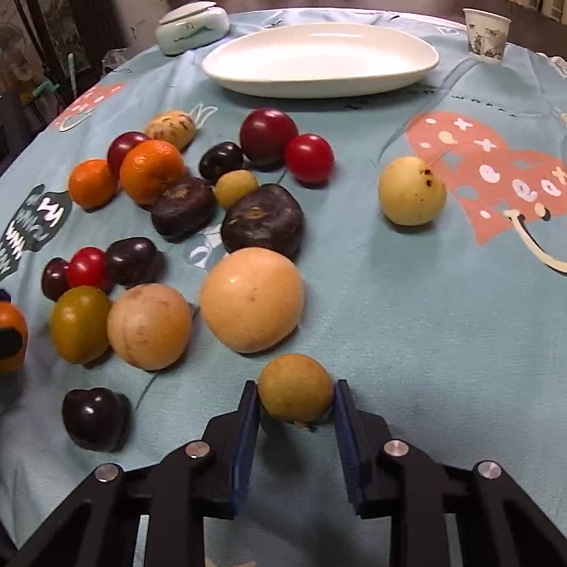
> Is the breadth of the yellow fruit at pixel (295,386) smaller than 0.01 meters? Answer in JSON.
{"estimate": false}
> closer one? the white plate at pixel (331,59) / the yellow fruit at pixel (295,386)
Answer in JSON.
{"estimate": "yellow fruit"}
